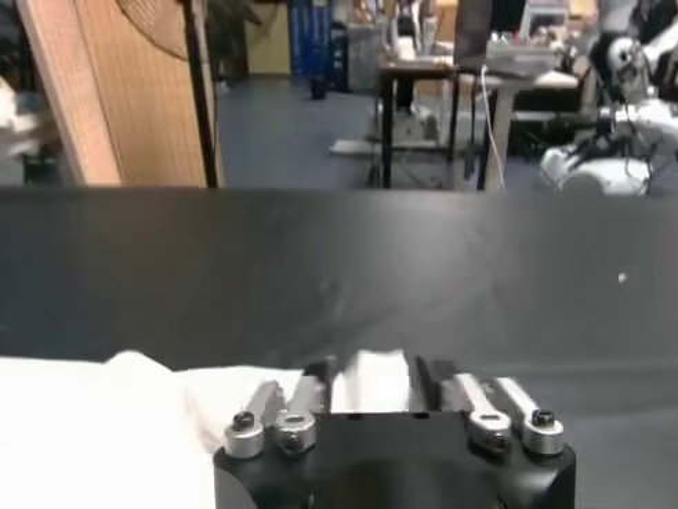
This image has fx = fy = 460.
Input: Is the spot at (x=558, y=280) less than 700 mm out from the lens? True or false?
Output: true
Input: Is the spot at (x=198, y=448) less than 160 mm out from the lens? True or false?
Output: false
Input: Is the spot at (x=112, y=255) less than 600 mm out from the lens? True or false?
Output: true
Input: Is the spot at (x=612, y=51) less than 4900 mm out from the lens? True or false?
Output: true
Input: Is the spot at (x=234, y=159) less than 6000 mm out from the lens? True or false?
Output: true
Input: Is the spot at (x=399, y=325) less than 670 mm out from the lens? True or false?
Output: true
